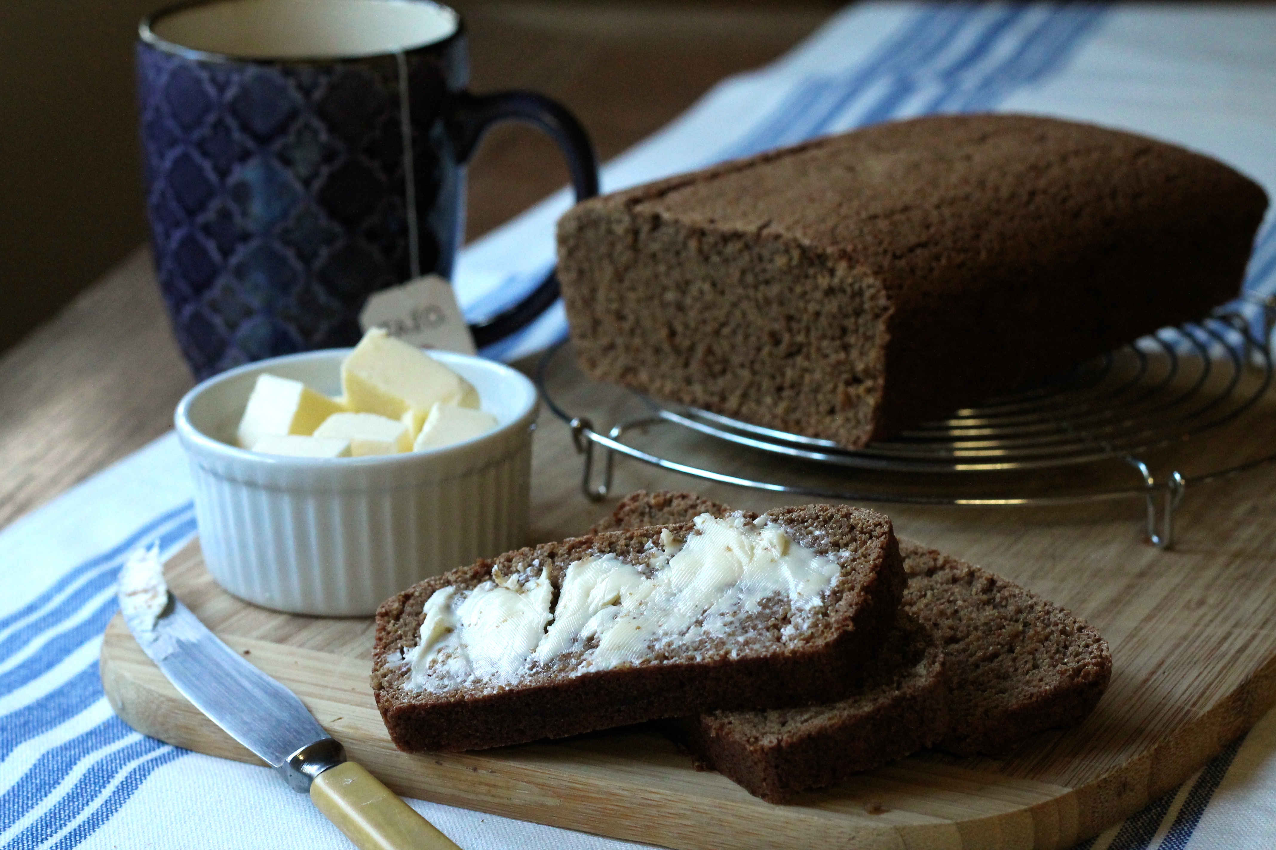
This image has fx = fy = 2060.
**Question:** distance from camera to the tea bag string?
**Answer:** Roughly 551 mm from the viewpoint.

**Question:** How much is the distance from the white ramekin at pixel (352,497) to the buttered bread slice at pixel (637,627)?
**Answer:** Close to 80 mm.

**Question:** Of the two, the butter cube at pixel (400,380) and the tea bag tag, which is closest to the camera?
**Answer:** The butter cube, by the look of it.

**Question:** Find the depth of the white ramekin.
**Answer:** It's about 443 mm away.

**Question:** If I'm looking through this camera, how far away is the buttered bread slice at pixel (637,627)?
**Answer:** 397 mm or so.

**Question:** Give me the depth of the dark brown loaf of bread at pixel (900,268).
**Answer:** It's about 482 mm away.

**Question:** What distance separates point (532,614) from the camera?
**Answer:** The camera is 405 mm from point (532,614).

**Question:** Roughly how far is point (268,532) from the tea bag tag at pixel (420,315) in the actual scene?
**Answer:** 119 mm or so.

